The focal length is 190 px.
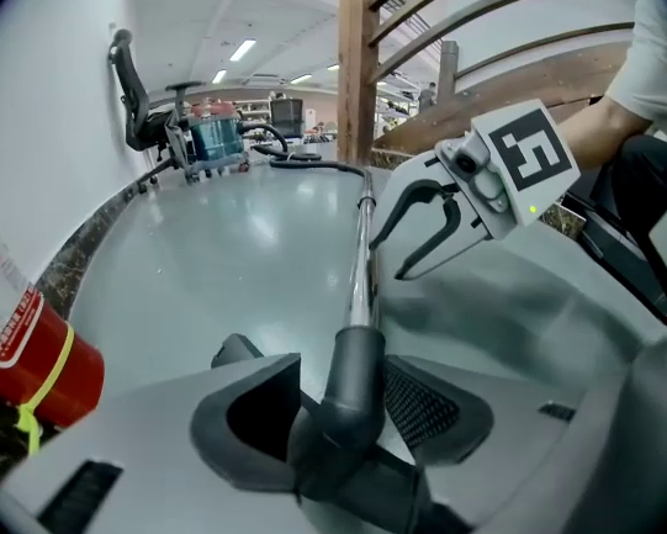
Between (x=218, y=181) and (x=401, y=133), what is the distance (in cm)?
100.0

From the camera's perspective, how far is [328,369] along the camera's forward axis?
17.4 cm

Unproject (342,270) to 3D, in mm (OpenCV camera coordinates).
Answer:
(14, 6, 295)

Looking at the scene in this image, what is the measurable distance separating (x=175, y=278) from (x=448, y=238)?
407 mm

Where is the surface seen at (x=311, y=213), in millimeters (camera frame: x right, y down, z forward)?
(-59, -139, 477)

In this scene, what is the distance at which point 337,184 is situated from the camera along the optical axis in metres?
0.723

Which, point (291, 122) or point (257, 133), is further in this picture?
point (257, 133)

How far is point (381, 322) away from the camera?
0.713 feet

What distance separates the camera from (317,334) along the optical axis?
8.11 inches

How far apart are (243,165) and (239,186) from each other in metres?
0.402

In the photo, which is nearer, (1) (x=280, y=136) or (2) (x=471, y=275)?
(2) (x=471, y=275)

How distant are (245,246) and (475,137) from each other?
38.2cm

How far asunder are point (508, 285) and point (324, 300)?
32.9cm

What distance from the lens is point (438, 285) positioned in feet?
0.873

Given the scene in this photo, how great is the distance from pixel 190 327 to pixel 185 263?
166 mm

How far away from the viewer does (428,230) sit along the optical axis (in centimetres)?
41.6

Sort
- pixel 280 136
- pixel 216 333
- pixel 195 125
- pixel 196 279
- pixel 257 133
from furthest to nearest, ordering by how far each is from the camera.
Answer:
pixel 257 133 > pixel 280 136 > pixel 195 125 > pixel 196 279 > pixel 216 333

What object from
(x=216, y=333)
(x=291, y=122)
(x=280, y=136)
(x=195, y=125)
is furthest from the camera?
(x=291, y=122)

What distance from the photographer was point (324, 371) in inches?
6.76

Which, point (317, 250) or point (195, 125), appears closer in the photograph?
point (317, 250)

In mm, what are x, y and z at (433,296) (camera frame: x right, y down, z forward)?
(145, 43, 248)

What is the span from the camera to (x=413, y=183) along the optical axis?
0.162 meters

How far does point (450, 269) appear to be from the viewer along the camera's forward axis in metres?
0.296
